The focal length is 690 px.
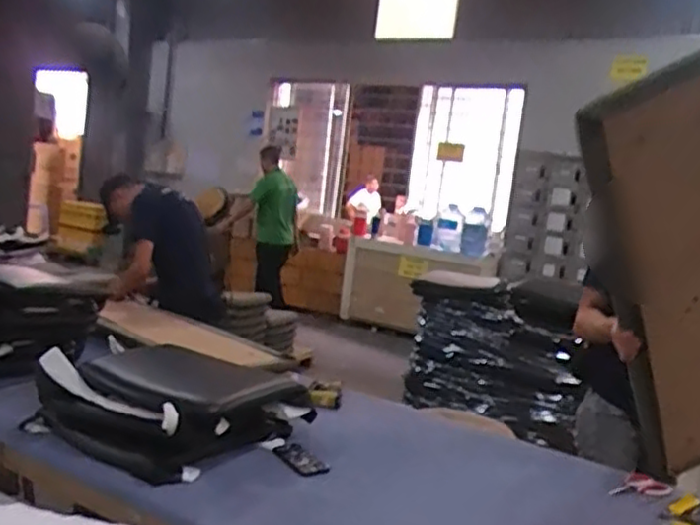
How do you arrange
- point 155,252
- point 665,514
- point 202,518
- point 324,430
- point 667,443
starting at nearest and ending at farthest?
point 202,518 → point 665,514 → point 667,443 → point 324,430 → point 155,252

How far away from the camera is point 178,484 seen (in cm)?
150.0

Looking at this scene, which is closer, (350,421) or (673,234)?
(673,234)

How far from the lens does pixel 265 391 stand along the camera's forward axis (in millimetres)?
1714

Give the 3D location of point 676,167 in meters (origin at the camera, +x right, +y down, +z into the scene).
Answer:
(0.724, -0.211, 1.524)

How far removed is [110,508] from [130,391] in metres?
0.263

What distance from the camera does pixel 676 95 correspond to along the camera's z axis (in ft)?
4.700

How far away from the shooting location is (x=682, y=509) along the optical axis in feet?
5.391

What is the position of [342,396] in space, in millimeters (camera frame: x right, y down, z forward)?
(-25, 422, 2159)

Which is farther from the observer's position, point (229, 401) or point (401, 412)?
point (401, 412)

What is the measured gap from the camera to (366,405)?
216.3 cm

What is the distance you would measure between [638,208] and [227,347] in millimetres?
1394

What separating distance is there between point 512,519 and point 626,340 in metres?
0.520

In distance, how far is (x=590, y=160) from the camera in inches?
59.73

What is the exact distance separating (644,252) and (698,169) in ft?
0.741

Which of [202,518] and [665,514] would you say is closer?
[202,518]

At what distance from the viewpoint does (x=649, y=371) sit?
69.57 inches

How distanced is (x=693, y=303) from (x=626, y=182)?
401mm

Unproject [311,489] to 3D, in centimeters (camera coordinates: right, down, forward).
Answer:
(-8.7, 51.1, 153.8)

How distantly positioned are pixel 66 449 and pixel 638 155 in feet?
4.838

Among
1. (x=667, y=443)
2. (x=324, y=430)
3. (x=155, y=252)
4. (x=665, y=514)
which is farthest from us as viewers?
(x=155, y=252)

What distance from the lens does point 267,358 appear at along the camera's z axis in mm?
2339

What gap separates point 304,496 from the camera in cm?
150.1
